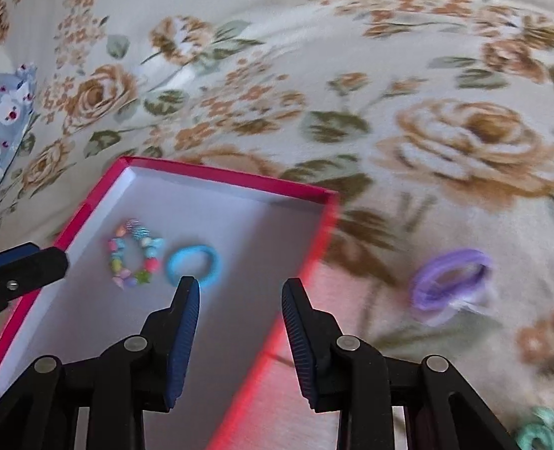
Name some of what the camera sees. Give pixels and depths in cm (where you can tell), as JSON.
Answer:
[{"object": "bedspread", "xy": [331, 38], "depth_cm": 32.6}, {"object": "red box", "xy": [322, 194], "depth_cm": 19.1}, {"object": "bead bracelet", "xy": [135, 260]}, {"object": "purple hair tie", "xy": [451, 278]}]

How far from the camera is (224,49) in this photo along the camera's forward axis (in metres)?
0.381

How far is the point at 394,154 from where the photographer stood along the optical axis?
217mm

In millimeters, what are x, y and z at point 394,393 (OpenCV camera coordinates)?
(33, 46, 71)

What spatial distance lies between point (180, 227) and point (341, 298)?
13.4cm

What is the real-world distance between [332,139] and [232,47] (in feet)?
0.811

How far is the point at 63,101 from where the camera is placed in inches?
17.58

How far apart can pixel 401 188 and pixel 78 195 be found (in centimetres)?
35.3

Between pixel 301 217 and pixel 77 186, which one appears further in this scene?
pixel 77 186

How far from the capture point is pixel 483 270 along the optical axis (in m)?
0.140

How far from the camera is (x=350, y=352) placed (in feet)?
0.263

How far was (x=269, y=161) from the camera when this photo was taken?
25.8cm

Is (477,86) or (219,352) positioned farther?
(477,86)

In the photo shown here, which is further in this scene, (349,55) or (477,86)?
(349,55)

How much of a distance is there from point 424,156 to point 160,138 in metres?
0.285

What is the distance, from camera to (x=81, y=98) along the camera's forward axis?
17.08 inches

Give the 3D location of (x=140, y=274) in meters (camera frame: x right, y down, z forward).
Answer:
(-0.102, 0.039, 0.215)

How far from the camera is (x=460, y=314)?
0.146 metres
